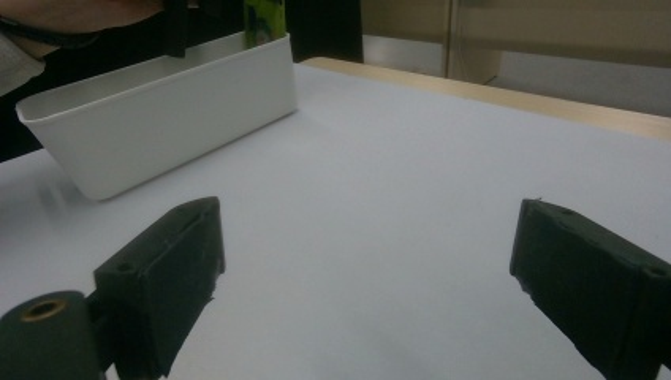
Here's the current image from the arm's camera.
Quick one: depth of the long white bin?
0.320 metres

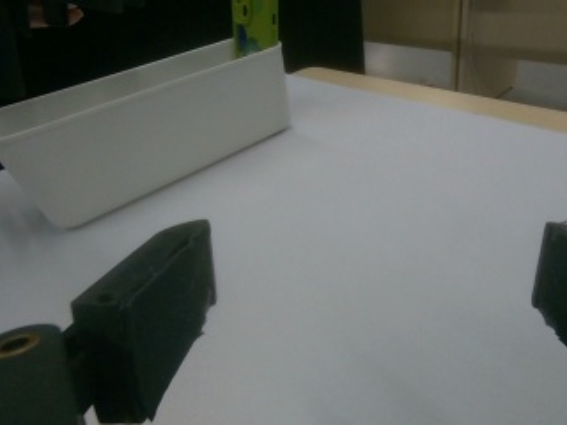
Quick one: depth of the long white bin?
0.322 metres

